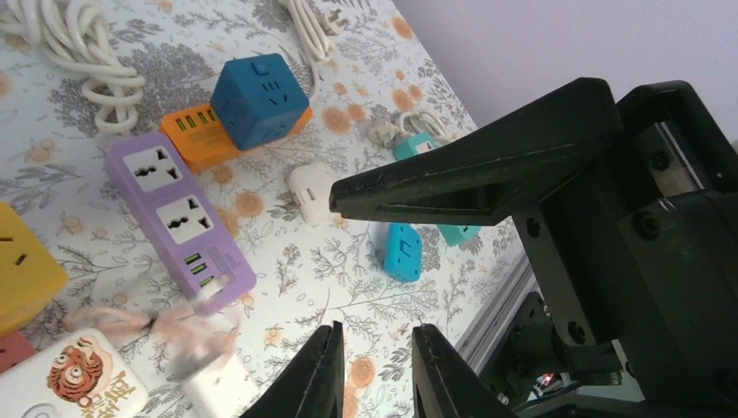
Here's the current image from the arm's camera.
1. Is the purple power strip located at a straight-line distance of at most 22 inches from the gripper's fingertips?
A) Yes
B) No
A
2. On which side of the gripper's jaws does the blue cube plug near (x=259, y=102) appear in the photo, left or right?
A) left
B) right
A
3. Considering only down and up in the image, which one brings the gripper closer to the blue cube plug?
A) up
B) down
A
